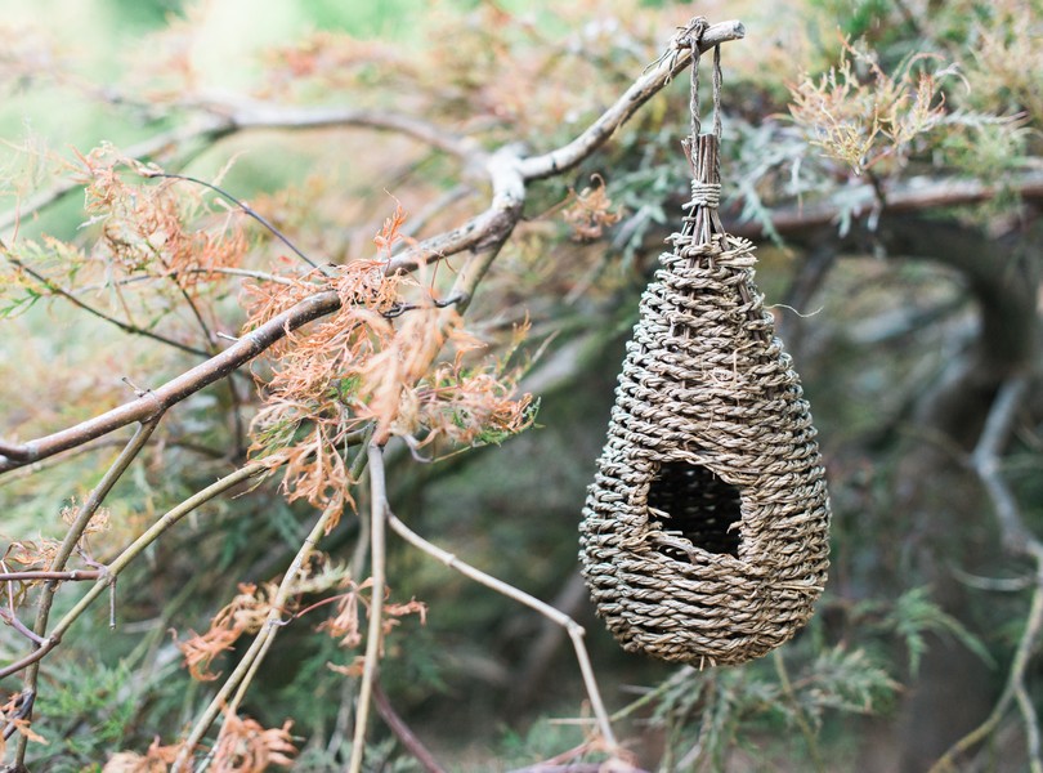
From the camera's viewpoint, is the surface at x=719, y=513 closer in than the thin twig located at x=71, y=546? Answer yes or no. No.
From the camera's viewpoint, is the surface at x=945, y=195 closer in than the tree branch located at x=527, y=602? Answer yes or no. No.
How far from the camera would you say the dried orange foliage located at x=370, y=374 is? 0.647 m.
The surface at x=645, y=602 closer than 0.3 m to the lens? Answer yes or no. No.
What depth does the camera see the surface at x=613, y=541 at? 0.740 m.
